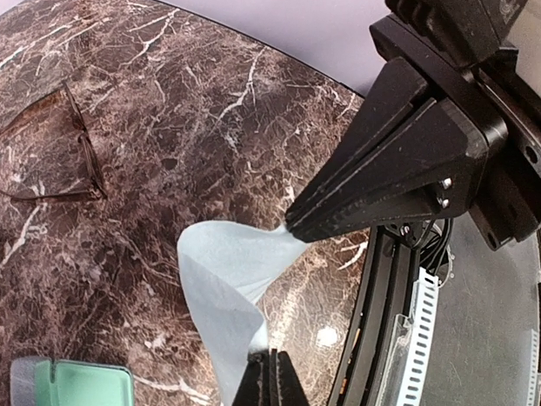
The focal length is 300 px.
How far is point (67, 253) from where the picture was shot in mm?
221

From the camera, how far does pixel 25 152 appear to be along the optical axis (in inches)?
9.48

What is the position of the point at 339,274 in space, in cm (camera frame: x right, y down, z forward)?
(7.4, 7.6, 30.8)

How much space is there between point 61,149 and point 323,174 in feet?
0.936

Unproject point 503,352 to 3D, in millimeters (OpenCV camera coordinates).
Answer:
(381, 241, 340)

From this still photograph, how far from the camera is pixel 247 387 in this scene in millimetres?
69

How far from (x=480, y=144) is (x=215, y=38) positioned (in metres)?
0.451

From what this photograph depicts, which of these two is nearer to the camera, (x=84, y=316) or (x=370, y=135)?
(x=370, y=135)

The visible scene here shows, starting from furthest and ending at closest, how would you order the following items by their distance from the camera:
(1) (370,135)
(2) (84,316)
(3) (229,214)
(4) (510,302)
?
(4) (510,302)
(3) (229,214)
(2) (84,316)
(1) (370,135)

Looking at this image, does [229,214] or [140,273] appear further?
[229,214]

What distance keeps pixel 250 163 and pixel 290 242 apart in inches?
8.58

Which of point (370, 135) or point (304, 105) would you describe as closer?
point (370, 135)

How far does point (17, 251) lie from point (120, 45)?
1.013 feet

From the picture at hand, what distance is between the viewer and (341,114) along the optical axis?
0.432 meters

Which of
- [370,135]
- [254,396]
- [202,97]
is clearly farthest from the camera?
[202,97]

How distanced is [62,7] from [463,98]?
59.0 cm

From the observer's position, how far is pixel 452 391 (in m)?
0.282

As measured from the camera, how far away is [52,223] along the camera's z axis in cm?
22.6

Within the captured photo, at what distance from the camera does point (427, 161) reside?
0.082 meters

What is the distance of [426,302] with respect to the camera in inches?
12.92

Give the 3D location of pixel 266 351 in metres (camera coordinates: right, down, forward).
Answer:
(-0.001, 0.048, 0.088)

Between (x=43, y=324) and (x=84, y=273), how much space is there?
0.062 m

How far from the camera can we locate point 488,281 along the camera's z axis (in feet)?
1.284
